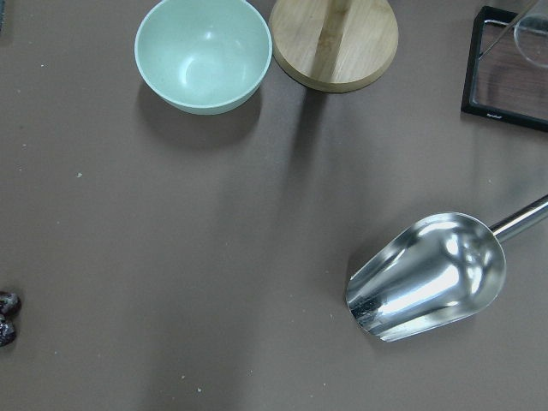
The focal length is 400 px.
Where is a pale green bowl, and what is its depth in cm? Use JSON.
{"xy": [204, 50], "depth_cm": 43.8}
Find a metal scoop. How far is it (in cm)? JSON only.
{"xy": [440, 271], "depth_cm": 38.0}
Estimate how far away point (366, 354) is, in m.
0.383
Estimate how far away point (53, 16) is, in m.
0.455
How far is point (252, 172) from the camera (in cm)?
42.1
